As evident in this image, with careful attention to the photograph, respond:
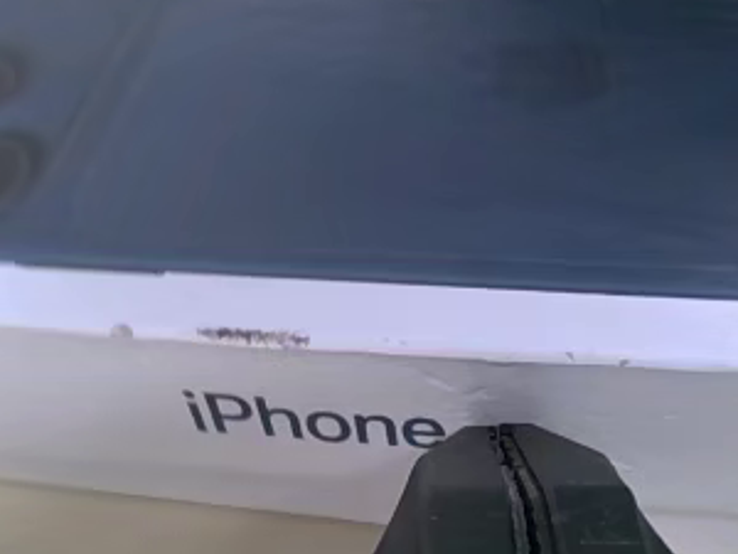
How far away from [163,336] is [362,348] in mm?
20

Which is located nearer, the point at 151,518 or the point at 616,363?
the point at 616,363

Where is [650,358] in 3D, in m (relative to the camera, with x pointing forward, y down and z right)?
(0.088, 0.007, 0.026)

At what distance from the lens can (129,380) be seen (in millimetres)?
105

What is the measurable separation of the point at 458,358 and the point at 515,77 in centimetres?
4.4

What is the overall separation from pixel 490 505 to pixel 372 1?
8.3 cm

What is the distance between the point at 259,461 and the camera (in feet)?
0.372

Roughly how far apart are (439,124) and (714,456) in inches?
1.89

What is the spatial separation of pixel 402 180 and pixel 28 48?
62 mm

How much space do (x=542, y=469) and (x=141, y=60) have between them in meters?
0.080

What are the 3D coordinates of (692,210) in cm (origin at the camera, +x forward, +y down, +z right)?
(10.0, -0.7, 3.4)

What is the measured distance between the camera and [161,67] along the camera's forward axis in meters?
0.129

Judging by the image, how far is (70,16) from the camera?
0.142 m

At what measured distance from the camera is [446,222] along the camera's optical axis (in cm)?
10.2

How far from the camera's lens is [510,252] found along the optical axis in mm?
98

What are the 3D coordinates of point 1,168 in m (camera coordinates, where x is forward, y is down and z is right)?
(0.119, -0.013, -0.044)

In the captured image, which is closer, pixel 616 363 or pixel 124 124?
pixel 616 363

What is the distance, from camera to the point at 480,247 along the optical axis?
0.099 metres

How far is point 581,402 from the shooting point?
94 millimetres

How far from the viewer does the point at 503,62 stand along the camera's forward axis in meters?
0.122
